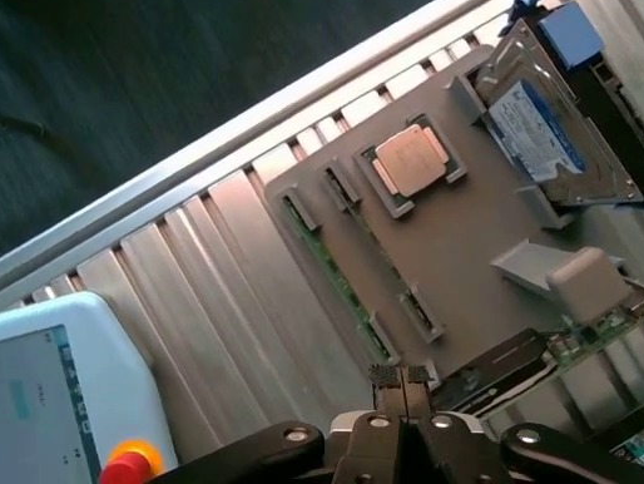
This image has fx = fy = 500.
Edge to edge, the processor chip near (410,161) spans 50 mm.
